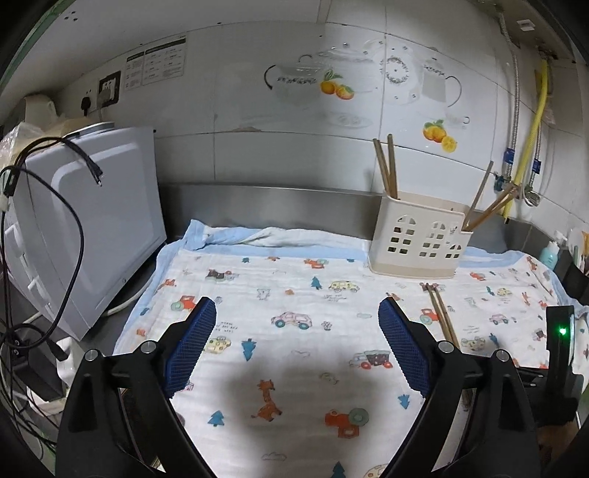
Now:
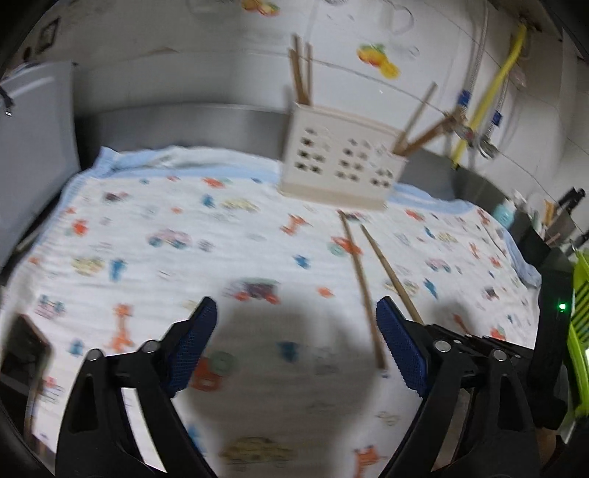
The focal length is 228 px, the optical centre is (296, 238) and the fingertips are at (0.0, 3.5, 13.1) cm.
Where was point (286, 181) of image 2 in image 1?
[378, 262]
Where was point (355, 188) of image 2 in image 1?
[433, 263]
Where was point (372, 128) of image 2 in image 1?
[447, 212]
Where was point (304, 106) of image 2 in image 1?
[394, 198]
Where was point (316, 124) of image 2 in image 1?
[404, 214]
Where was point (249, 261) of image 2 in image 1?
[364, 336]
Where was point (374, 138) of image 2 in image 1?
[449, 220]
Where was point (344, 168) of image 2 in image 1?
[425, 249]
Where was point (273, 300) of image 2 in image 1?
[388, 366]
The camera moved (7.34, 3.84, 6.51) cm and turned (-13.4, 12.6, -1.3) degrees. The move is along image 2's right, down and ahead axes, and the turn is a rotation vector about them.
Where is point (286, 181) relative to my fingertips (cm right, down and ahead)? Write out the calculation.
In image 1: (378, 262)
Lens distortion: too large to triangulate
Depth by eye ≈ 34.3 cm
Right of the camera = (x - centre x) * depth / focal length = (286 - 296) * 34.3 / 228 = -1.5 cm
Down from the camera = (y - centre y) * depth / focal length = (181 - 238) * 34.3 / 228 = -8.6 cm
Offset = (right, down, depth) - fingertips = (-1.5, -8.6, 34.3) - (0.0, 3.5, 13.1) = (-1.5, -12.1, 21.2) cm
Would closing now pinch that exact spot? no
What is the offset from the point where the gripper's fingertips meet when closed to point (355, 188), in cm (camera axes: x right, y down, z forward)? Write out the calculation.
In image 1: (433, 263)
Lens distortion: too large to triangulate
Depth by eye ≈ 34.8 cm
Right of the camera ≈ 9.2 cm
Down from the camera ≈ -7.9 cm
Offset = (right, down, depth) - fingertips = (9.2, -7.9, 34.8) - (0.0, 3.5, 13.1) = (9.2, -11.4, 21.7) cm
Would closing now pinch that exact spot? no
